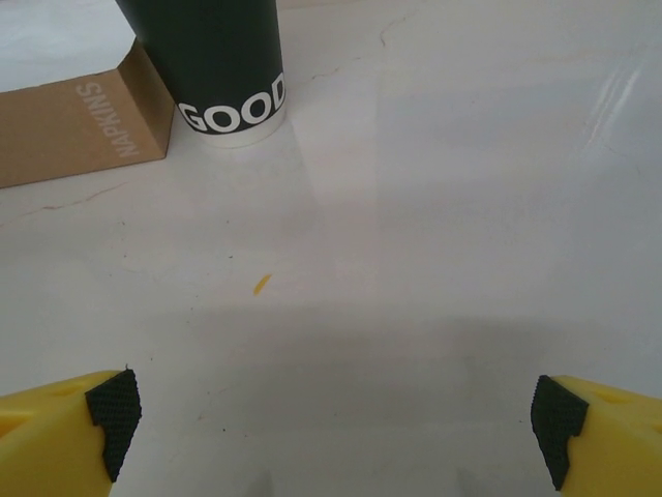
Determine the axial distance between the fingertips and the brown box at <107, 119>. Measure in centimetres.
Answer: 16.1 centimetres
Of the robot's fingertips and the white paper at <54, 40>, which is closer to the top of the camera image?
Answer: the white paper at <54, 40>
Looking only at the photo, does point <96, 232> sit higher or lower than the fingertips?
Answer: higher
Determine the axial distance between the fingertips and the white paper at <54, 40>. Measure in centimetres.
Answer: 23.0 centimetres
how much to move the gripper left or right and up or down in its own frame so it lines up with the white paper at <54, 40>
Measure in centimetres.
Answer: 18.6 centimetres left, then 7.5 centimetres up
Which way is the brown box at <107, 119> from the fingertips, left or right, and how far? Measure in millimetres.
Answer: 126 millimetres left
